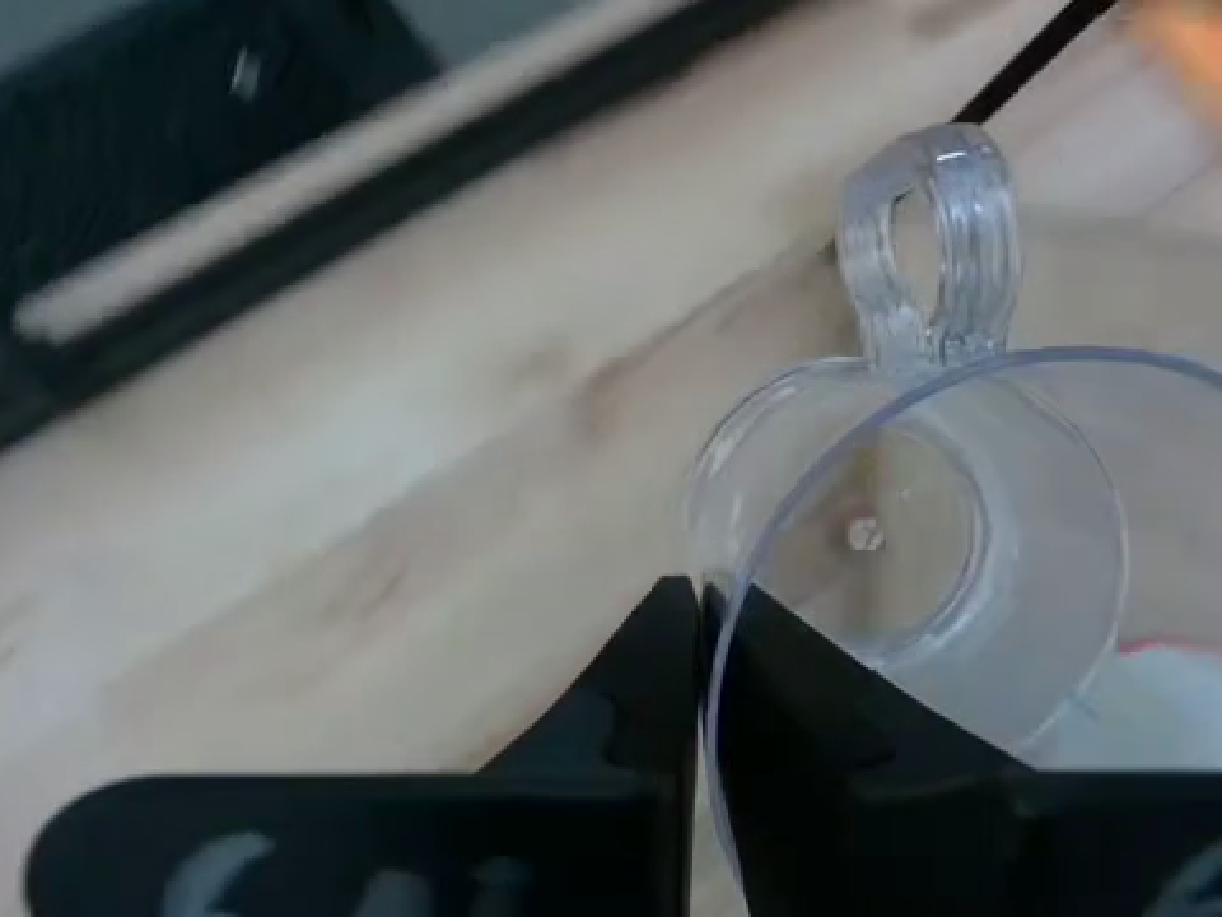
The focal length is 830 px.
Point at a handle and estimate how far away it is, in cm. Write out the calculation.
Pixel: (943, 161)
Edges: (912, 137), (944, 364)
Span in the image = sqrt((944 - 912)^2 + (364 - 137)^2) = 229 px
Real span: about 4.5 cm
Distance from the camera = focal length * real span / span in the image = 830 * 4.5 / 229 = 16.3 cm
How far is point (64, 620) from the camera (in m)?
0.306
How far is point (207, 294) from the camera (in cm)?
31.3
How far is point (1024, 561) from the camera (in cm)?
16.2
